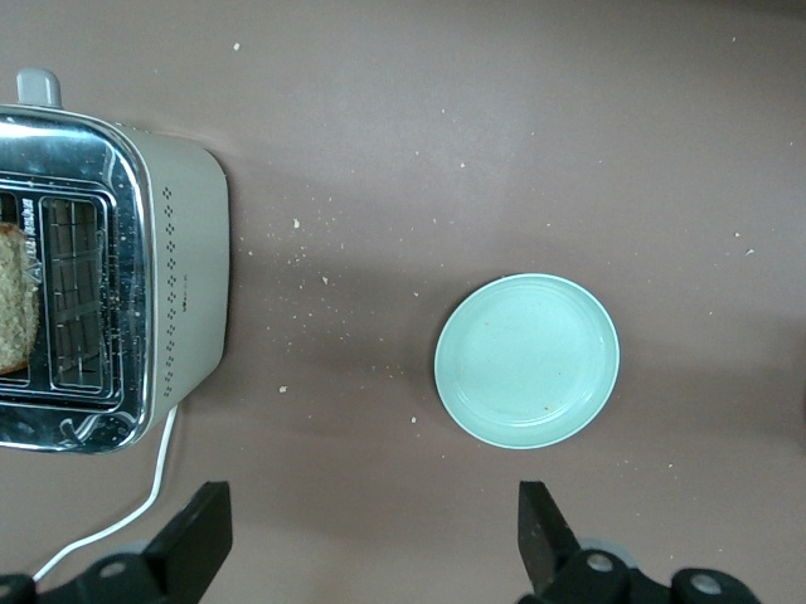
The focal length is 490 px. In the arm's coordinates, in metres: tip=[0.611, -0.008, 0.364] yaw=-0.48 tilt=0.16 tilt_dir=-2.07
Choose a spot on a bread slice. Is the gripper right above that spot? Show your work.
Bread slice: at (18, 290)
Spot straight below the gripper: (397, 280)
Offset right in the image ~ -0.260 m
Offset up in the image ~ 0.035 m (measured in the arm's xy plane; from this camera angle, the point appears below the landing spot)
Image right, in the arm's axes = (cos(yaw), sin(yaw)) = (cos(-0.48), sin(-0.48)) = (0.887, -0.462)
Image up, in the arm's axes = (-sin(yaw), cos(yaw)) = (0.462, 0.887)
Move = offset right * image right + offset up * image up = -0.260 * (0.887, -0.462) + 0.035 * (0.462, 0.887) = (-0.214, 0.151) m
Goal = tip + move = (0.611, -0.008) + (-0.214, 0.151) = (0.397, 0.143) m
Distance to move = sqrt((-0.214)**2 + 0.151**2) = 0.262 m
Lined up (within 0.02 m)? 0.262 >= 0.02, so no
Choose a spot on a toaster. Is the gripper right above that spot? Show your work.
Toaster: at (119, 208)
Spot straight below the gripper: (397, 280)
Offset right in the image ~ -0.180 m
Offset up in the image ~ 0.089 m
Image right, in the arm's axes = (cos(yaw), sin(yaw)) = (cos(-0.48), sin(-0.48)) = (0.887, -0.462)
Image up, in the arm's axes = (-sin(yaw), cos(yaw)) = (0.462, 0.887)
Move = offset right * image right + offset up * image up = -0.180 * (0.887, -0.462) + 0.089 * (0.462, 0.887) = (-0.119, 0.162) m
Goal = tip + move = (0.611, -0.008) + (-0.119, 0.162) = (0.492, 0.154) m
Distance to move = sqrt((-0.119)**2 + 0.162**2) = 0.201 m
Lined up (within 0.02 m)? 0.201 >= 0.02, so no
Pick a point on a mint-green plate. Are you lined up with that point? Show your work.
Mint-green plate: at (527, 351)
Spot straight below the gripper: (397, 280)
Offset right in the image ~ 0.139 m
Offset up in the image ~ -0.081 m
Image right, in the arm's axes = (cos(yaw), sin(yaw)) = (cos(-0.48), sin(-0.48)) = (0.887, -0.462)
Image up, in the arm's axes = (-sin(yaw), cos(yaw)) = (0.462, 0.887)
Move = offset right * image right + offset up * image up = 0.139 * (0.887, -0.462) + (-0.081) * (0.462, 0.887) = (0.086, -0.136) m
Goal = tip + move = (0.611, -0.008) + (0.086, -0.136) = (0.697, -0.144) m
Distance to move = sqrt(0.086**2 + (-0.136)**2) = 0.161 m
Lined up (within 0.02 m)? 0.161 >= 0.02, so no
